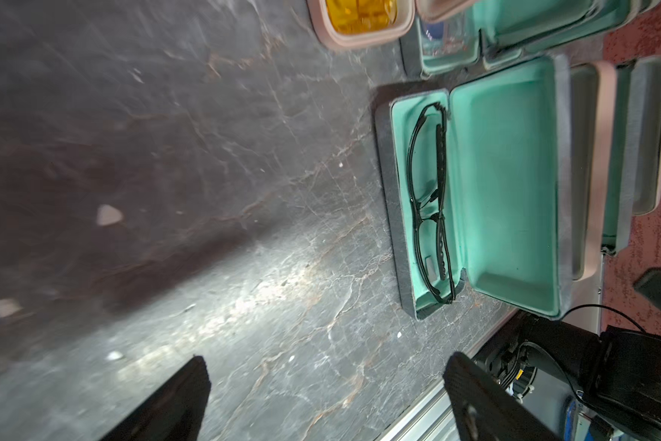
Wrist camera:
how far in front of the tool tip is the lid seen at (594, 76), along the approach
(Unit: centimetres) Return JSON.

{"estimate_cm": 13.9}

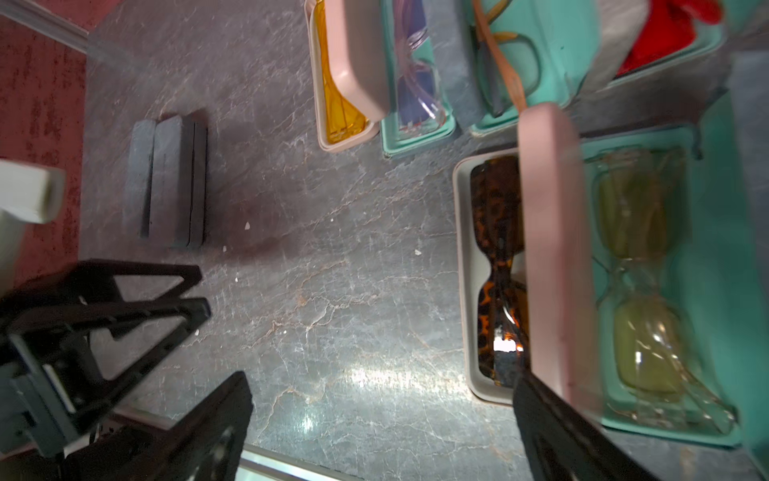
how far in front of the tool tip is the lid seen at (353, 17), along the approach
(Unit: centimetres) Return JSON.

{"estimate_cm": 16.4}

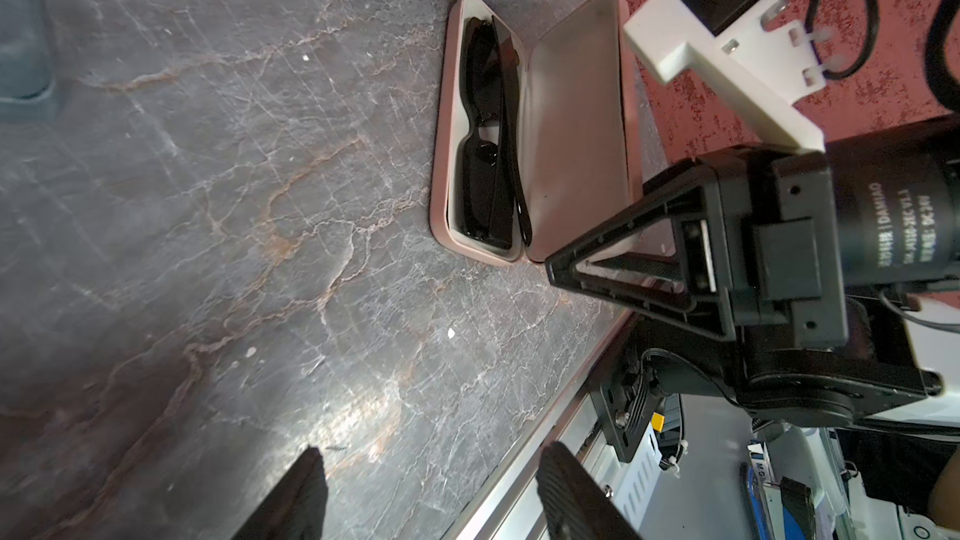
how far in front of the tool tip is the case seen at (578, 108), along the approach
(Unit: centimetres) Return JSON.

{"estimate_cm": 18.8}

